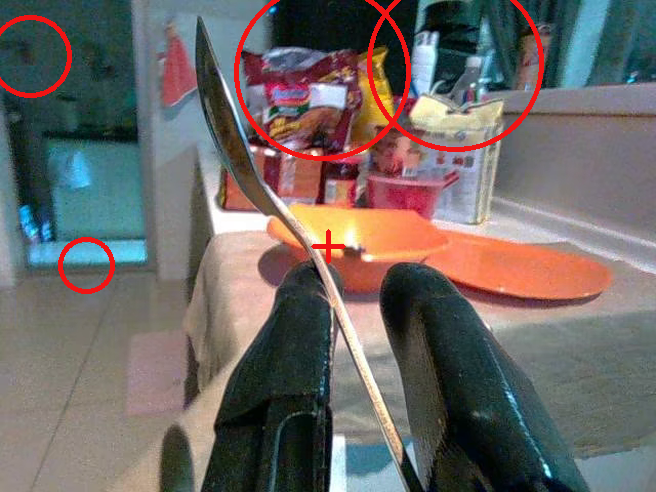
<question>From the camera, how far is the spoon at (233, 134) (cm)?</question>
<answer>10.3</answer>
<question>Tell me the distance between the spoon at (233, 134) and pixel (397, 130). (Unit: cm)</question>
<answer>59.7</answer>
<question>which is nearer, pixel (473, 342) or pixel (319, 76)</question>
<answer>pixel (473, 342)</answer>
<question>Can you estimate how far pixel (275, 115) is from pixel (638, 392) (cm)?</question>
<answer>64.2</answer>
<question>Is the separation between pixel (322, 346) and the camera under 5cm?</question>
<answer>Nope.</answer>
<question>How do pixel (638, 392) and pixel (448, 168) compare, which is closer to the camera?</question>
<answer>pixel (638, 392)</answer>
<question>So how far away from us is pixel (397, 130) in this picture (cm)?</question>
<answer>66.5</answer>
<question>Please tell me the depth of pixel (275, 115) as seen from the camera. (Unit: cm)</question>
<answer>69.6</answer>
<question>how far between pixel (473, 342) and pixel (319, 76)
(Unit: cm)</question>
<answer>70.7</answer>
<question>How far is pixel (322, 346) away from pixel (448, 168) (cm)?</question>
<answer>73.4</answer>
